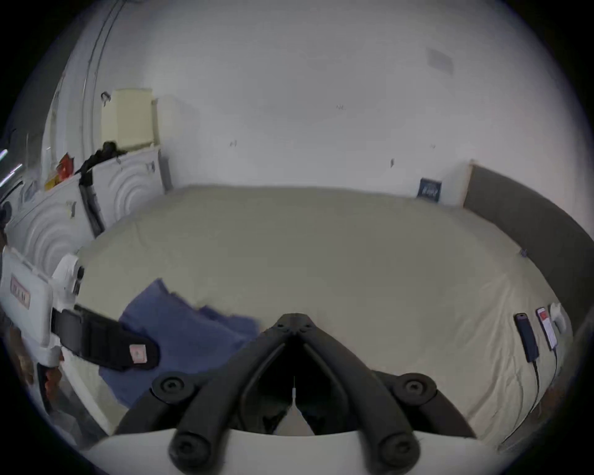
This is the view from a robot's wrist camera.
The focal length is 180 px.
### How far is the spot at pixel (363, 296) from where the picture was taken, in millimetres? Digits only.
299

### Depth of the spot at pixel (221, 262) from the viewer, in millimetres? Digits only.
378

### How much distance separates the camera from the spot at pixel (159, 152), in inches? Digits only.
38.8

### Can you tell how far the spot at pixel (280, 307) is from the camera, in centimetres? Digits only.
28.1

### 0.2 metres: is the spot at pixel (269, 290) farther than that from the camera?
Yes

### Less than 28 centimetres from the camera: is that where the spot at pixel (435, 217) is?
No

